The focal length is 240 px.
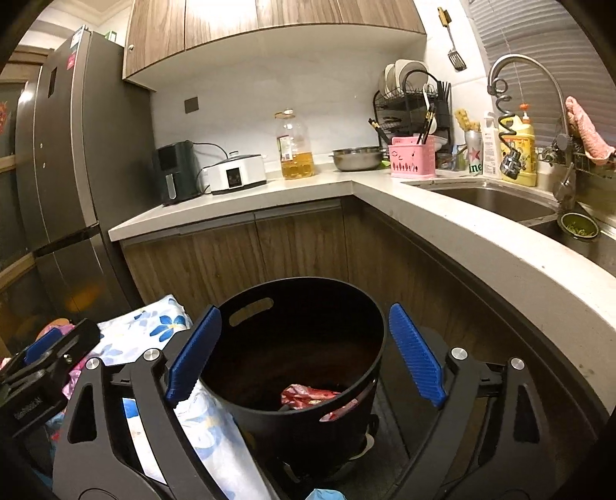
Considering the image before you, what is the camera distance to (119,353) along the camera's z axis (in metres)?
0.306

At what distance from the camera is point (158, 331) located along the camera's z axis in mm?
390

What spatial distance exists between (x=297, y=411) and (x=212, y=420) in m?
0.146

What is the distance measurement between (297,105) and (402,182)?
857 mm

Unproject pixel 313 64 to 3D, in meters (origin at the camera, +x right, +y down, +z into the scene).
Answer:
(0.046, -1.028, 1.045)

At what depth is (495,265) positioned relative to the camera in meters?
0.176

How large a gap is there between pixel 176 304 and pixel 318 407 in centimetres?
48.0

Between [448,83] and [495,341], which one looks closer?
[495,341]

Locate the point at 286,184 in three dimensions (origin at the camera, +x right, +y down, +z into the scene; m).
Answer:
(-0.071, -0.224, 0.850)

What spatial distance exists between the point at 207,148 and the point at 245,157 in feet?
1.250

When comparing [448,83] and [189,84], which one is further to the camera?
[189,84]

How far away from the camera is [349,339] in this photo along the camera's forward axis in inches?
13.53

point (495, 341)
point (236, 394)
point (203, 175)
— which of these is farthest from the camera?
point (203, 175)

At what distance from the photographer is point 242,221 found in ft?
2.538

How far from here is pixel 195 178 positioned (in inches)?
41.96

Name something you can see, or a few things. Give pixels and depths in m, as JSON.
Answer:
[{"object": "air fryer", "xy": [173, 173], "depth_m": 0.964}, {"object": "L-shaped counter", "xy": [269, 188], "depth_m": 0.809}, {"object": "steel bowl", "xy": [356, 157], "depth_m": 1.023}, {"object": "black round bin", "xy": [308, 415], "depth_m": 0.154}, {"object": "sink", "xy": [489, 200], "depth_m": 0.571}, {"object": "white cooker", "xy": [234, 173], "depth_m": 0.929}]

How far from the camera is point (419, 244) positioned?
1.330ft

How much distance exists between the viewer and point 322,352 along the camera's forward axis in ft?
1.256
